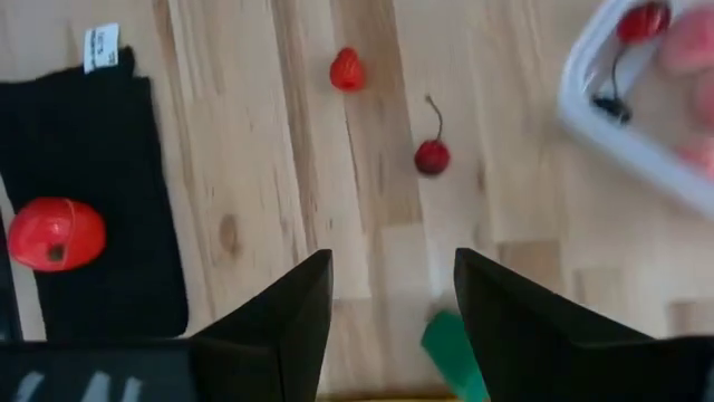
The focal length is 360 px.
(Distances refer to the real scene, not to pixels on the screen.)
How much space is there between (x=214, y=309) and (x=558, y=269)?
0.254 m

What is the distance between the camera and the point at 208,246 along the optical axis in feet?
0.948

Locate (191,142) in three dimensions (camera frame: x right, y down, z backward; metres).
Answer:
(-0.138, -0.048, -0.288)

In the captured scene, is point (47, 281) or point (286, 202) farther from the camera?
point (47, 281)

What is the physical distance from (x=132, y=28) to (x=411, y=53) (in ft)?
0.769

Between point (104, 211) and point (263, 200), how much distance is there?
0.143 meters

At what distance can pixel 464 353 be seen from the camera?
0.205 metres

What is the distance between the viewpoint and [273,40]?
0.266 metres

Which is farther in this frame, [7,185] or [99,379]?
[7,185]

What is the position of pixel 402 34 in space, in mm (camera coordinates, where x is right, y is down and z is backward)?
(26, -113, -242)

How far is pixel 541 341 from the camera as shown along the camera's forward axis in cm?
6.3

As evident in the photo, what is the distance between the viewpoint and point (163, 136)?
294 millimetres

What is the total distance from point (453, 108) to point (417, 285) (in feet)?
0.394

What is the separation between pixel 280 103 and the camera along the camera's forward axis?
0.267 m

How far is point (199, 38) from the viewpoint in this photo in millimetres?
282

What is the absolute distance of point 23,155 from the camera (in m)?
0.303

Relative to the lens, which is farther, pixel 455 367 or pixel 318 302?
pixel 455 367

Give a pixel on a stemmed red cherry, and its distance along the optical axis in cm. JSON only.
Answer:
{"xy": [433, 156], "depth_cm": 22.7}

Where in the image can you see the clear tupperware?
[636, 106]
